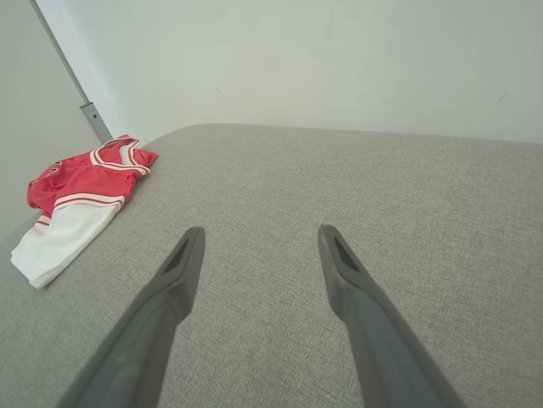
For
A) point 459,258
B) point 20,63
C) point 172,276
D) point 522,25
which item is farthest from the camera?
point 20,63

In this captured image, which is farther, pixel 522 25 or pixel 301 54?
pixel 301 54

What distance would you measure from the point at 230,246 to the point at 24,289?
0.826 ft

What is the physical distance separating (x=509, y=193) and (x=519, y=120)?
0.947ft

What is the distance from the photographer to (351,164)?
1.045ft

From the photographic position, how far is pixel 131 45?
2.715 feet

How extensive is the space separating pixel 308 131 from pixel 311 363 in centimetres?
35.4

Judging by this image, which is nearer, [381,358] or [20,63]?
[381,358]

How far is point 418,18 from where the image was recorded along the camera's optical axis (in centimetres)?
43.7

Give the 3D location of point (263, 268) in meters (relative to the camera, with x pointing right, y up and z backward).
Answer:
(-0.006, -0.051, -0.222)

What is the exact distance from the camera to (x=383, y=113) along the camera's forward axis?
53.9 centimetres

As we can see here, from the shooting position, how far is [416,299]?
0.172m

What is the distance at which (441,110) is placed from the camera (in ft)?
1.580

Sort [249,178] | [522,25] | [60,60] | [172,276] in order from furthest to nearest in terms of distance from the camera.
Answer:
[60,60] → [522,25] → [249,178] → [172,276]

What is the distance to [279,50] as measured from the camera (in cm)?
59.0

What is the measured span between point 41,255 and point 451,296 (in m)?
0.408

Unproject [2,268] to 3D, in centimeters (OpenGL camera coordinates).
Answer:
(-35.0, -8.3, -35.0)

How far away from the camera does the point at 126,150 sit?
0.476 metres

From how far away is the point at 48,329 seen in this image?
247 mm

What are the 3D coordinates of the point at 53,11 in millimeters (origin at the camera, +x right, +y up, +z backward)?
(-671, 592, -875)

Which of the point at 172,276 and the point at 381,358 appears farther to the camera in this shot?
the point at 172,276

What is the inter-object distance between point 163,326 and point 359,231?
18.9cm

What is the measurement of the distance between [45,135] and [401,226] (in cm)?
110.9
